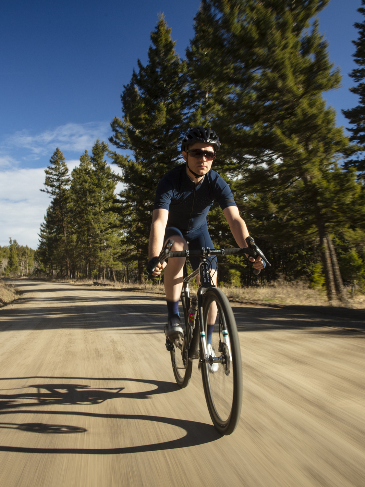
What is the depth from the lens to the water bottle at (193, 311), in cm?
305.1
